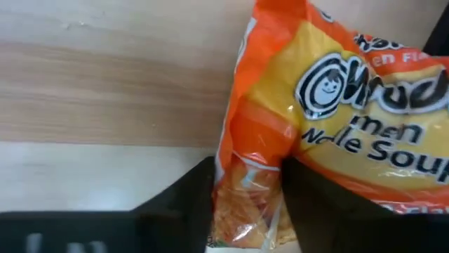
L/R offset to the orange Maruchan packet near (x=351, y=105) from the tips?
Right by 4.1 centimeters.
